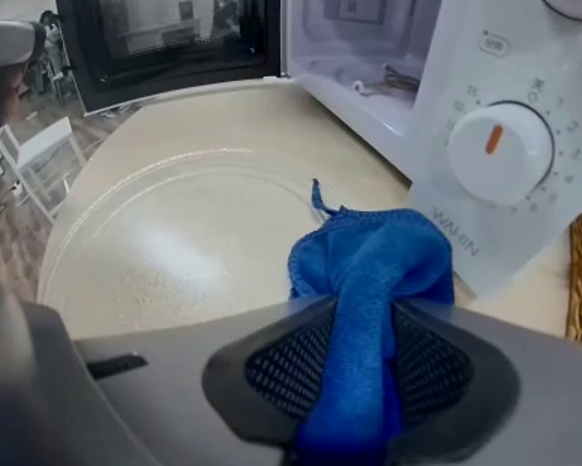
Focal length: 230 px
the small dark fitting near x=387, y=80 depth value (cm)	26.1
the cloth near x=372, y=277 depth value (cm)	10.0
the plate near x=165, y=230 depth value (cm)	18.2
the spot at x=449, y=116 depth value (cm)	7.9
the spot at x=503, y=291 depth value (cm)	11.8
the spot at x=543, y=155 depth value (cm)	4.1
